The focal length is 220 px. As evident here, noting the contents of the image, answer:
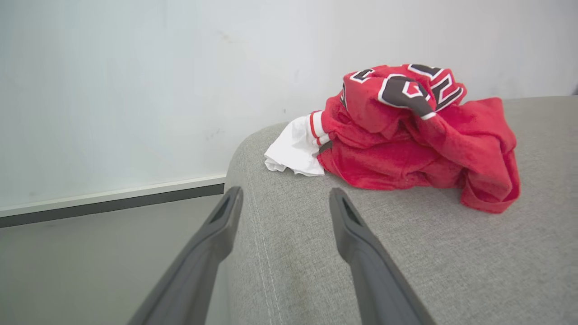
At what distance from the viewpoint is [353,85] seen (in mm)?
172

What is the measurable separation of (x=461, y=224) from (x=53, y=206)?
0.852m

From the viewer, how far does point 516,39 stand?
607 mm

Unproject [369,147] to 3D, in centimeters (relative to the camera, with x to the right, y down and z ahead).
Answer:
(7.0, -2.7, 19.0)

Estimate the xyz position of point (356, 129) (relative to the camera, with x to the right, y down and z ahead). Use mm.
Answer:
(58, -42, 187)

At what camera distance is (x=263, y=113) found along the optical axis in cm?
56.5

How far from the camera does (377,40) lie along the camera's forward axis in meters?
0.520

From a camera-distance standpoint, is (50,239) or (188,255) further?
(50,239)

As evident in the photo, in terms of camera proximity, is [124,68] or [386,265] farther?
[124,68]

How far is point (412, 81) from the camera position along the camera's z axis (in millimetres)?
155

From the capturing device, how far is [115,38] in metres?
0.398

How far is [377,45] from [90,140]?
0.712 meters

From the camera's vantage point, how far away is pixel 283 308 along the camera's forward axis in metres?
0.152

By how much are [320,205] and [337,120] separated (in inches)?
3.19

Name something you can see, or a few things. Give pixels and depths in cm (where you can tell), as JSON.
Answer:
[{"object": "grey seat", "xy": [406, 271]}, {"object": "dark baseboard", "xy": [109, 205], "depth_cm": 60.9}, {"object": "red jersey", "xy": [406, 136], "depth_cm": 17.5}]

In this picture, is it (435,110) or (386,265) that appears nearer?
(386,265)

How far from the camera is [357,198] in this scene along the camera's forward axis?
195 mm

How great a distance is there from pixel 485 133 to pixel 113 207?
79.5cm
